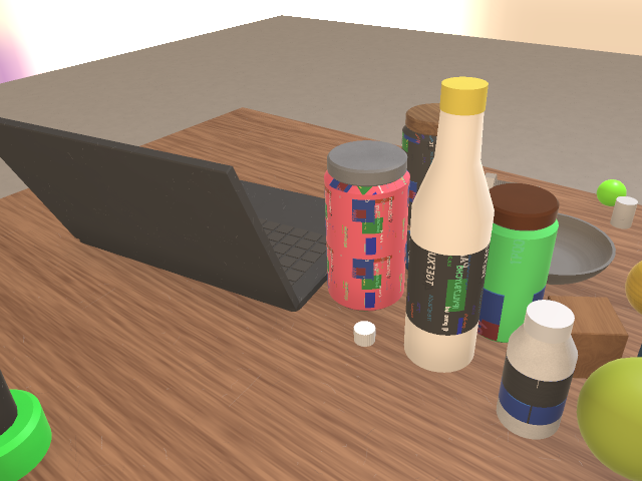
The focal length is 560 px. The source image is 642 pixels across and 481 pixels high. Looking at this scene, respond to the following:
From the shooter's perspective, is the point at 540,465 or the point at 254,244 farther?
the point at 254,244

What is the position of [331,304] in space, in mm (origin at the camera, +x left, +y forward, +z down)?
(-10, 550, 62)

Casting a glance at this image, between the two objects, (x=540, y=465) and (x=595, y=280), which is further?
(x=595, y=280)

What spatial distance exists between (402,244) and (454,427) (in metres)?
0.166

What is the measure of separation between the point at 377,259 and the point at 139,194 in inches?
8.38

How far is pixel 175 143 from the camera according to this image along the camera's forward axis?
92.8 centimetres

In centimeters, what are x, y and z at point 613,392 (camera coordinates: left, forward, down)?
(-18.4, 35.6, 9.6)

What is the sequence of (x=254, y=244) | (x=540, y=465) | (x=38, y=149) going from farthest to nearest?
(x=38, y=149)
(x=254, y=244)
(x=540, y=465)

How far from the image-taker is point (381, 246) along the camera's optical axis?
1.623 feet

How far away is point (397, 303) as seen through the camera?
54.7 cm

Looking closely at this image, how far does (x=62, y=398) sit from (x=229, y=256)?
17.7 cm

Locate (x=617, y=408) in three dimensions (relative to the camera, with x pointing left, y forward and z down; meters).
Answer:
(-0.184, 0.350, 0.104)

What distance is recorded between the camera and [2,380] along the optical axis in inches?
14.99

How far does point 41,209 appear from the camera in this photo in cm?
74.2

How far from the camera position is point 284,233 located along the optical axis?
644 mm

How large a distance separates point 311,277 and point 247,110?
58.1 cm

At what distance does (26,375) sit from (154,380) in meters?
0.113

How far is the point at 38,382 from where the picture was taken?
1.551ft

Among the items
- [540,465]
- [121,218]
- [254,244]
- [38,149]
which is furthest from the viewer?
[121,218]

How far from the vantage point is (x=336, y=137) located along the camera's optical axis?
0.927m

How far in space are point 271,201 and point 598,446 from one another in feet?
1.517

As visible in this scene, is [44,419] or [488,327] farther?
[488,327]

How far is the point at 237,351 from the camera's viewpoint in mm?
497
